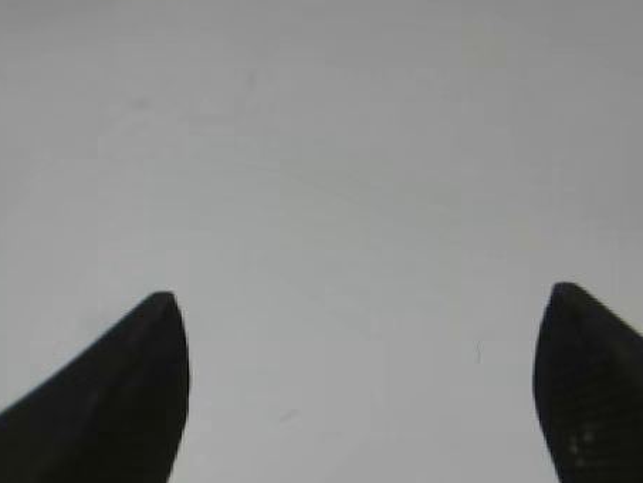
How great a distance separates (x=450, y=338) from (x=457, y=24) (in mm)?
250

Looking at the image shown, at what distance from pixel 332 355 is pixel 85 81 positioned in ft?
0.810

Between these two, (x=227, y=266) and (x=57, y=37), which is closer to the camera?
(x=227, y=266)

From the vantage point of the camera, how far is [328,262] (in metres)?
0.374

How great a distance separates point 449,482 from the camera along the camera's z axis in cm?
30.9

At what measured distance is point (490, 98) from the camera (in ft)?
1.457

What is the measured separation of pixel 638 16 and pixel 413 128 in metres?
0.209

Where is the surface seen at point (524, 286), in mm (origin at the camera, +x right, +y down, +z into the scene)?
(107, 24, 364)

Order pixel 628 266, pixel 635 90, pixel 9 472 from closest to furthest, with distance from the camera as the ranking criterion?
pixel 9 472 < pixel 628 266 < pixel 635 90

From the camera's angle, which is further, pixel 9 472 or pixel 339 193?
pixel 339 193

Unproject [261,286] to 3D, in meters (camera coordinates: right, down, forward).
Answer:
(-0.031, 0.023, 0.366)

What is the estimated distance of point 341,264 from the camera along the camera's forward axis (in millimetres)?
373

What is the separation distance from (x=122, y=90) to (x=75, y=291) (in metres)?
0.147

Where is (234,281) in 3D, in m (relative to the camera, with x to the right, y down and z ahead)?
(-0.045, 0.021, 0.368)

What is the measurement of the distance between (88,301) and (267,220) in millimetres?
99

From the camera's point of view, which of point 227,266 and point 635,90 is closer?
point 227,266

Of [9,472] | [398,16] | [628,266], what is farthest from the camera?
[398,16]

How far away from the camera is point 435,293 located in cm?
36.2

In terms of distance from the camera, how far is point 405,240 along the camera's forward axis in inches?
15.00

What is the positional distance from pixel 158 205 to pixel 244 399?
0.415 ft

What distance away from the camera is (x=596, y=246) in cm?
37.8

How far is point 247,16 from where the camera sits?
0.492m

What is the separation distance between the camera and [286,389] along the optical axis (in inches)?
13.14
